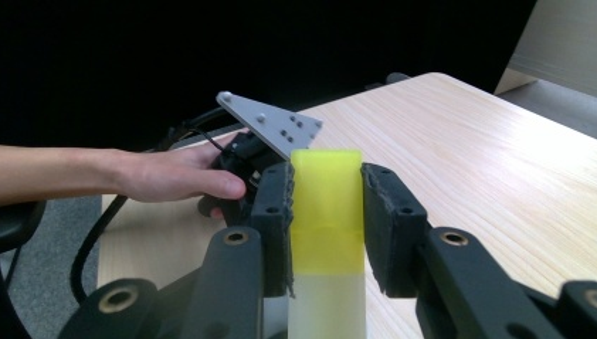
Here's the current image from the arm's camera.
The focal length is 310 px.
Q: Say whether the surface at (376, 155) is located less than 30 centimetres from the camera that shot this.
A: no
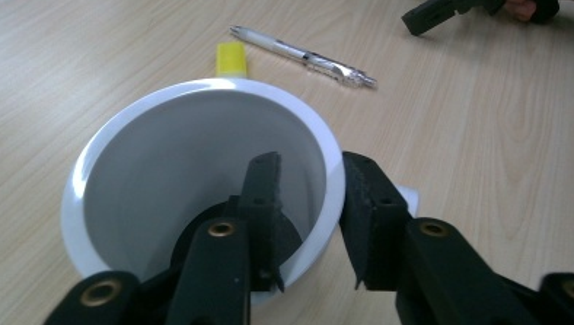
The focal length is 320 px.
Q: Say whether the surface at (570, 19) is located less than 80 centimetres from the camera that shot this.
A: yes
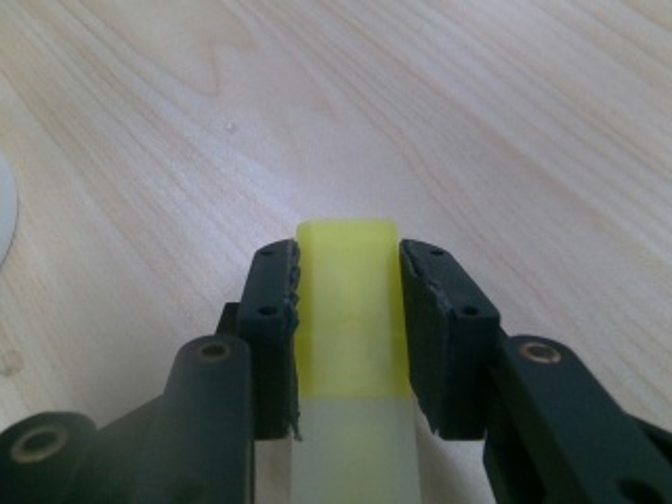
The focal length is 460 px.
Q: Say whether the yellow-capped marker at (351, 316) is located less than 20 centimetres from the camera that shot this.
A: yes
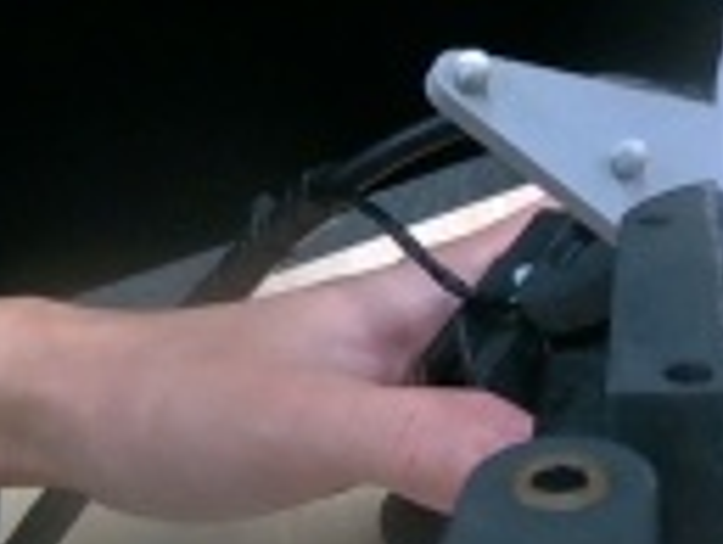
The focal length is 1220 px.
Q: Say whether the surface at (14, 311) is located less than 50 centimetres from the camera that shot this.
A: yes
